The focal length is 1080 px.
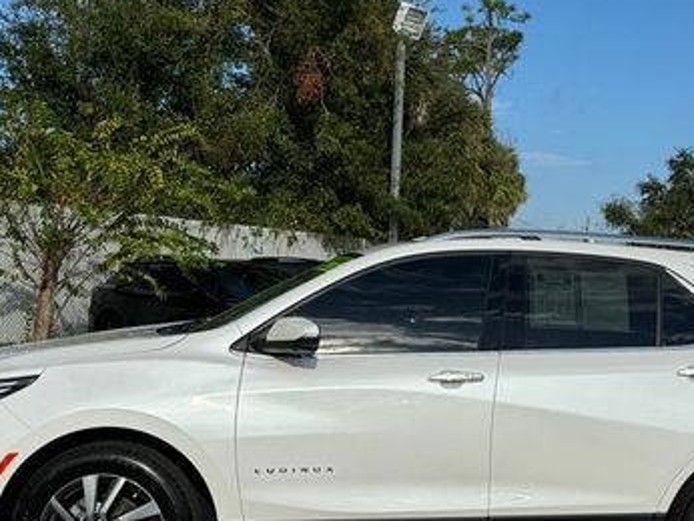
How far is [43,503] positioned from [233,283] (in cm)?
973

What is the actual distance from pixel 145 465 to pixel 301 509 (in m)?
0.72

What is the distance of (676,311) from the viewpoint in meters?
5.09

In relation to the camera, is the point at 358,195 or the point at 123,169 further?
the point at 358,195

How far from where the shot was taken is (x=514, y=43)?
3624 cm

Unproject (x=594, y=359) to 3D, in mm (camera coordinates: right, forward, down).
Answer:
(1156, 4935, 462)

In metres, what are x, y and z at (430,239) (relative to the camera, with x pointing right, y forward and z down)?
(0.41, 5.31, -0.10)

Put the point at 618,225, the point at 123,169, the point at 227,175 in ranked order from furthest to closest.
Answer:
the point at 618,225
the point at 227,175
the point at 123,169

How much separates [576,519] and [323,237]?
63.2 feet

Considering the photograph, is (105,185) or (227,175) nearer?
(105,185)

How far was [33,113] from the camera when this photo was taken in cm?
1372

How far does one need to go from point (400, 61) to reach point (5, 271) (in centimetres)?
965

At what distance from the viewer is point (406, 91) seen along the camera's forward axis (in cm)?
2610

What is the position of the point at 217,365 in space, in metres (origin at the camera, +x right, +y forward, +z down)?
(-0.58, 4.92, 0.48)

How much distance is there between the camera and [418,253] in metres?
5.17

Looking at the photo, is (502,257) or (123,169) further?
(123,169)

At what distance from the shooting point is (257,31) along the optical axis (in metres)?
24.8

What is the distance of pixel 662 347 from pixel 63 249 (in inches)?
411

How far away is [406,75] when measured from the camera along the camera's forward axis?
25981 millimetres

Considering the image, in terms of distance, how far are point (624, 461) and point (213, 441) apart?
73.3 inches

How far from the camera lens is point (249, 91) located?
2440 centimetres

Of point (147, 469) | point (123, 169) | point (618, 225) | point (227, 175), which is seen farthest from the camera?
point (618, 225)

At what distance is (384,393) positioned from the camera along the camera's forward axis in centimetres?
482
